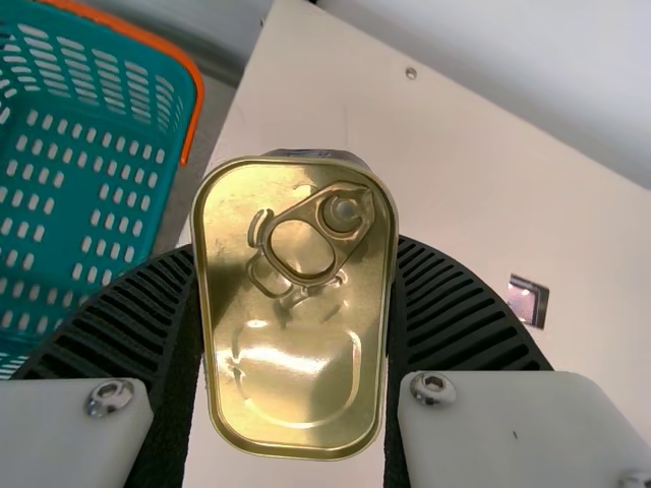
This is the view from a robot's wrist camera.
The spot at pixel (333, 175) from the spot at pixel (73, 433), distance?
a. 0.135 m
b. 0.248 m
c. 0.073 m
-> c.
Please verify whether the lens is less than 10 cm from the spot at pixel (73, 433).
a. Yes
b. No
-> a.
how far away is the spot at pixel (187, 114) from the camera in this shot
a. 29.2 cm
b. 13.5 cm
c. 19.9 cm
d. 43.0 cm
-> d.
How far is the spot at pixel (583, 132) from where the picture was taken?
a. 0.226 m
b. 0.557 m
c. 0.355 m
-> b.
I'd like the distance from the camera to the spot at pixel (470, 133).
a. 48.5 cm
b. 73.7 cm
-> a.
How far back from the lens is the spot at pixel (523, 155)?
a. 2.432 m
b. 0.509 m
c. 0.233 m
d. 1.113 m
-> b.
